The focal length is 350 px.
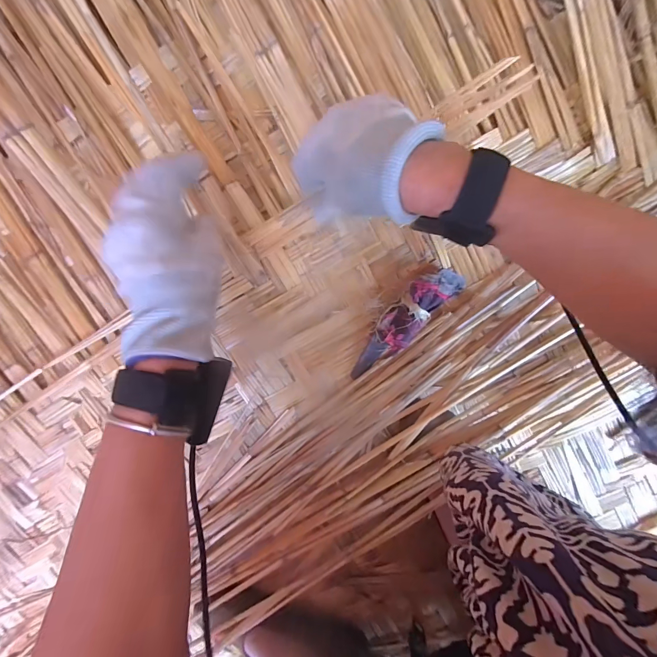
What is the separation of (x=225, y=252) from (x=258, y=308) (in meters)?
0.064

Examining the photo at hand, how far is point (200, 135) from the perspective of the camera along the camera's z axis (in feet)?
1.028

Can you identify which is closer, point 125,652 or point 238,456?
point 125,652

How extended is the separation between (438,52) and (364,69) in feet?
0.237

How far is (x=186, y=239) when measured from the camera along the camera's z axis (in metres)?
0.227

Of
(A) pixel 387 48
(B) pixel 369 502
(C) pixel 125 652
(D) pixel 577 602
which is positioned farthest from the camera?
(B) pixel 369 502

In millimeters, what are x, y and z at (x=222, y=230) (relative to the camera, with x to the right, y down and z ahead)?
(-101, -93, 330)

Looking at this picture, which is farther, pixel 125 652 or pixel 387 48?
pixel 387 48

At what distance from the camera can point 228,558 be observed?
404 mm

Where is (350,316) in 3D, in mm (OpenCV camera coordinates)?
(23, -13, 361)

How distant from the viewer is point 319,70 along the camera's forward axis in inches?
12.79

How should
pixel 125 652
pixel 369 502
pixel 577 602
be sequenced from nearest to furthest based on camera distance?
pixel 577 602, pixel 125 652, pixel 369 502

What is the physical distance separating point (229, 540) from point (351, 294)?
326mm

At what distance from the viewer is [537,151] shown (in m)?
0.332

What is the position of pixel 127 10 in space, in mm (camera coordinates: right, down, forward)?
(-167, -264, 288)

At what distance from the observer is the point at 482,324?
0.363m

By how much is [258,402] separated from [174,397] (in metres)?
0.172

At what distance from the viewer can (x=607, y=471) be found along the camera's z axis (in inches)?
15.71

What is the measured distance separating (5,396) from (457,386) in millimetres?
478

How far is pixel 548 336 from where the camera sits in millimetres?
365

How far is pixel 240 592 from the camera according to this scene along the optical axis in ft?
1.301

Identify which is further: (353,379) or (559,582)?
(353,379)

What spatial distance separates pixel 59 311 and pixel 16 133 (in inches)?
6.60
